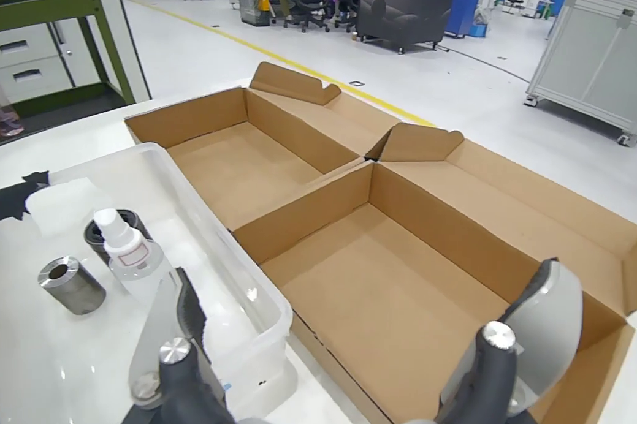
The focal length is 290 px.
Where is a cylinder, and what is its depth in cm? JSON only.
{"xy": [72, 284], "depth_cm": 27.4}
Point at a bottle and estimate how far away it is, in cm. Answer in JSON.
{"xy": [130, 249], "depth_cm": 21.9}
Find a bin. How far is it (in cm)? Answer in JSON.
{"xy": [214, 225], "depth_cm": 26.2}
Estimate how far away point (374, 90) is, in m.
2.438
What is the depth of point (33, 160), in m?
0.475
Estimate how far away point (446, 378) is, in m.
0.278
